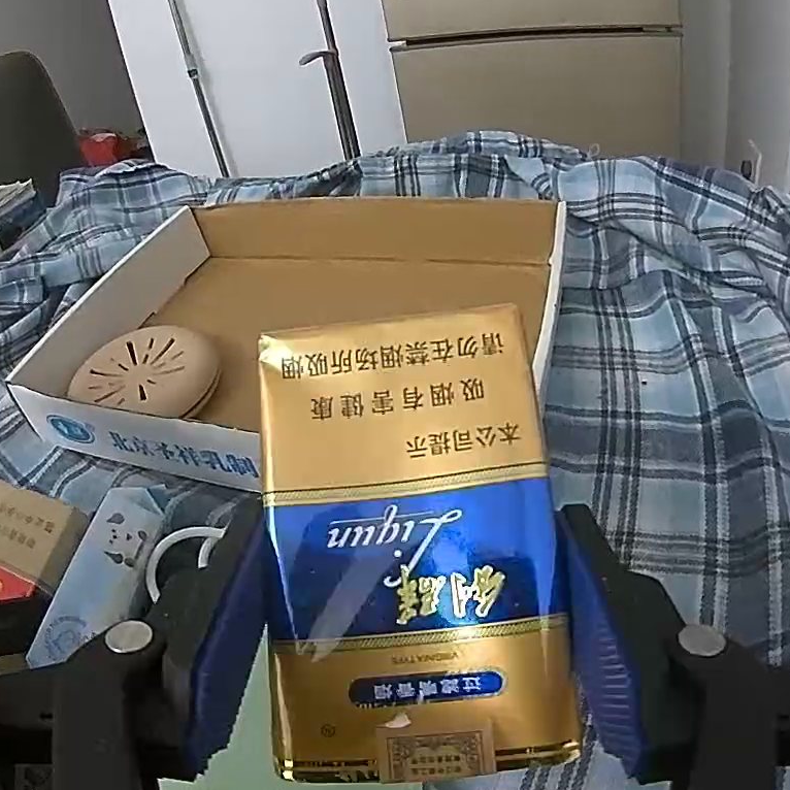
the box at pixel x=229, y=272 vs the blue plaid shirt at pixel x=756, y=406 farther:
the box
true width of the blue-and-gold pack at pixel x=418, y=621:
4.9 cm
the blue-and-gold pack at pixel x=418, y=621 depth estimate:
10.2 cm
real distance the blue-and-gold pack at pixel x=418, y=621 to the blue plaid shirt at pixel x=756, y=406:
20.1 cm
